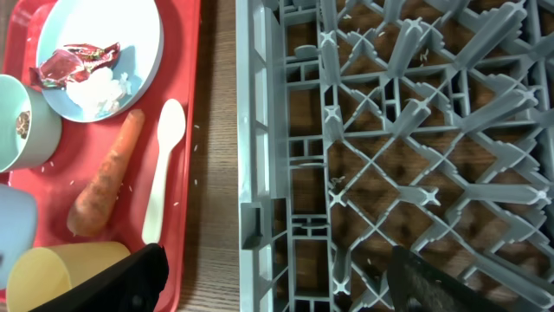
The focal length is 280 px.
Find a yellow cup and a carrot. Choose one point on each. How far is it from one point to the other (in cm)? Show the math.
Yellow cup: pixel (53, 268), depth ≈ 24.9 cm
Carrot: pixel (91, 209), depth ≈ 29.4 cm
Gap in the image plane ≈ 4.4 cm
Depth gap = 29.4 − 24.9 = 4.5 cm
Total distance = √(gap in the image plane² + depth gap²) = √(4.4² + 4.5²) = 6.3 cm
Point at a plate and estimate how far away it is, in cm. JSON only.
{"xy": [100, 22], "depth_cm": 34.9}
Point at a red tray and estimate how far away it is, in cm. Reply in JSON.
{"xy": [87, 138], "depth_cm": 34.5}
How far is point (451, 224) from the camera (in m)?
0.208
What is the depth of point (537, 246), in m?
0.212
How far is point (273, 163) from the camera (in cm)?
22.3
